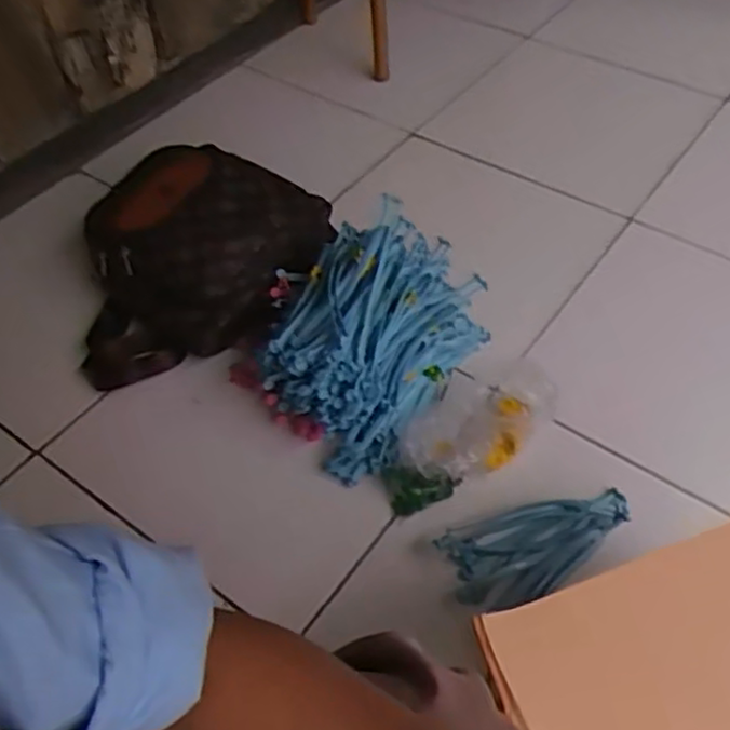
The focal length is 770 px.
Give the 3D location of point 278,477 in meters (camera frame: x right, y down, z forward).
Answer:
(-0.098, 0.127, 0.870)

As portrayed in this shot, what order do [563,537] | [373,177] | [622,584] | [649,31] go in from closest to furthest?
[622,584]
[563,537]
[373,177]
[649,31]

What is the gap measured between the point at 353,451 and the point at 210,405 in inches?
7.30

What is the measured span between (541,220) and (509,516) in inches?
18.93

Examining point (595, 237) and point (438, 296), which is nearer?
point (438, 296)

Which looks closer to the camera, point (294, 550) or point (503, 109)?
point (294, 550)

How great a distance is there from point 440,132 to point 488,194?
0.575ft

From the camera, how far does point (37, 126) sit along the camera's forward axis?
113.1 cm

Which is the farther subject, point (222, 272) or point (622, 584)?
point (222, 272)

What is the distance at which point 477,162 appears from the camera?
1183mm

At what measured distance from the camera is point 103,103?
3.927ft

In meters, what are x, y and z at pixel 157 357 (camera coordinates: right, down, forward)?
(-0.249, -0.008, 0.924)

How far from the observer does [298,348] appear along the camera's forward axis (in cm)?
83.4

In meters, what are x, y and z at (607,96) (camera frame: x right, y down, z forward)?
(0.384, -0.425, 1.222)

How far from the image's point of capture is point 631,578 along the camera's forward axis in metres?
0.534

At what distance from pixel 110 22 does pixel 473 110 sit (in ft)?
1.886

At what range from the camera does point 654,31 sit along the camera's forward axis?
145.6cm

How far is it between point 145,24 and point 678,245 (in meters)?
0.860

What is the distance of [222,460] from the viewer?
88.2 cm

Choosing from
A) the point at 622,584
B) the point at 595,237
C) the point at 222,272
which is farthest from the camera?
the point at 595,237

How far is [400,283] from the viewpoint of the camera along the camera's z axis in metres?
0.855

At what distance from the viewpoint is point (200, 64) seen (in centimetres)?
127.8

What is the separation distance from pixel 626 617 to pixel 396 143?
2.915 ft
